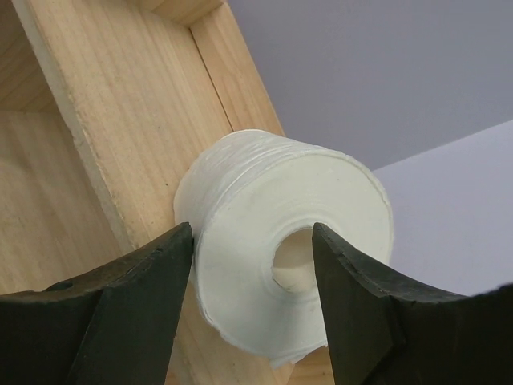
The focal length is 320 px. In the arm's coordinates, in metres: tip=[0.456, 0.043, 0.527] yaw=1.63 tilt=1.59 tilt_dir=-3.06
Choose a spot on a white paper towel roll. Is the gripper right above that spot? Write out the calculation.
White paper towel roll: pixel (253, 194)
Spot straight below the gripper: (251, 229)
Offset right in the image ~ -0.013 m
Offset up in the image ~ 0.007 m
Image right, in the arm's axes = (cos(yaw), sin(yaw)) = (cos(1.63), sin(1.63)) = (-0.059, 0.998)
Image up, in the arm's axes = (-sin(yaw), cos(yaw)) = (-0.998, -0.059)
Move = offset right * image right + offset up * image up = -0.013 * (-0.059, 0.998) + 0.007 * (-0.998, -0.059) = (-0.006, -0.013) m
Target = tip + move = (0.456, 0.043) + (-0.006, -0.013) = (0.450, 0.030) m
Distance to move = sqrt((-0.006)**2 + (-0.013)**2) = 0.014 m
Lined up (within 0.02 m)? 0.014 < 0.02, so yes
